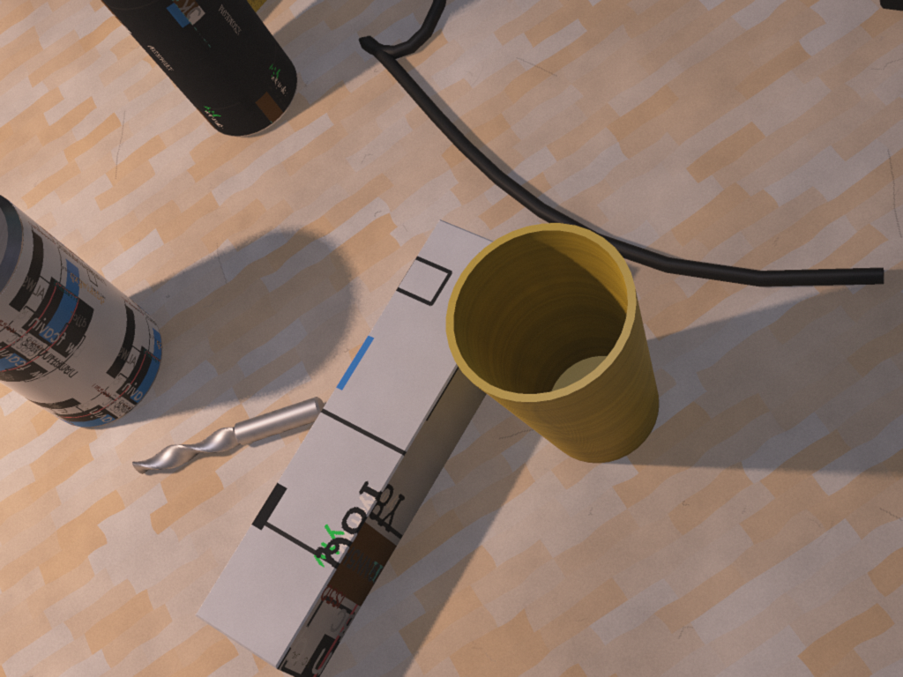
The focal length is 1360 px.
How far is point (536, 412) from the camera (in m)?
0.49
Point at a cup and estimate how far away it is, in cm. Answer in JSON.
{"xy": [556, 336], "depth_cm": 55.9}
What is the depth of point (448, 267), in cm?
57.9
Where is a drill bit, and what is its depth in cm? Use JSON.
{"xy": [236, 435], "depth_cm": 61.3}
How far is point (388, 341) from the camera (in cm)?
57.4
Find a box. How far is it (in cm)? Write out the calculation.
Pixel: (354, 476)
Endpoints: (319, 415), (432, 484)
Span in the image = √((432 − 319)² + (484 − 415)²) = 132 px
Real span ≈ 5.6 cm
Distance from the camera = focal length × real span ÷ span in the image = 1360 × 5.6 ÷ 132 = 57.7 cm
